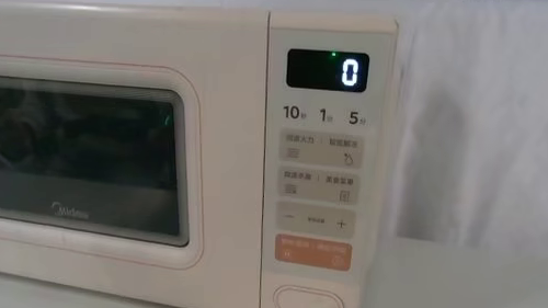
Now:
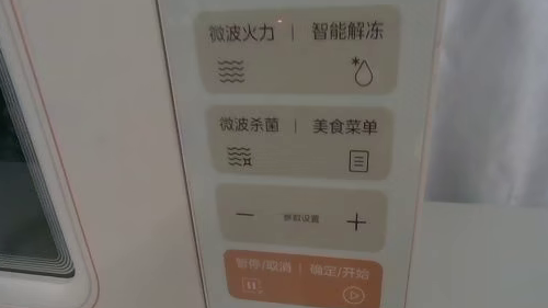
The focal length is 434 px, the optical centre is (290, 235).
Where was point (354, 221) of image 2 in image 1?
[340, 223]
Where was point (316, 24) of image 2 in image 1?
[331, 139]
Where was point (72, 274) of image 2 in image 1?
[186, 245]
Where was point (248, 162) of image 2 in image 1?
[294, 192]
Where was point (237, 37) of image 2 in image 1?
[298, 140]
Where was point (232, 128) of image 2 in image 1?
[289, 176]
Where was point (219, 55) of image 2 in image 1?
[289, 146]
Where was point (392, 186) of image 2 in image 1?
[358, 208]
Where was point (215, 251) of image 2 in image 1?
[271, 234]
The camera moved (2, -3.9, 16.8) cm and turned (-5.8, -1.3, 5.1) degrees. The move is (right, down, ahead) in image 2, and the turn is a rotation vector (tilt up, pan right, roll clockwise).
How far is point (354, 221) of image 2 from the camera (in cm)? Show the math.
Match in image 1: (340, 223)
Lens distortion: small
Corrected for the turn = (340, 223) rotated by (5.8, 1.3, -5.1) degrees = (347, 174)
Parallax in y = 174 − 221 = -47 px
Pixels from centre = 174 − 235 = -61 px
Depth = (focal length × move down − pixels from centre × move ahead) / parallax = (434 × (-3.9) − (-61) × 16.8) / (-47) = (-1692.6 − (-1024.8)) / (-47) = -667.8 / (-47) = 14.2 cm
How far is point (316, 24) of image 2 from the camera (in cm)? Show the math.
Match in image 1: (331, 139)
Lens distortion: small
Corrected for the turn = (331, 139) rotated by (5.8, 1.3, -5.1) degrees = (331, 88)
Parallax in y = 88 − 24 = 64 px
Pixels from centre = 88 − 235 = -147 px
Depth = (focal length × move down − pixels from centre × move ahead) / parallax = (434 × (-3.9) − (-147) × 16.8) / 64 = (-1692.6 − (-2469.6)) / 64 = 777 / 64 = 12.1 cm
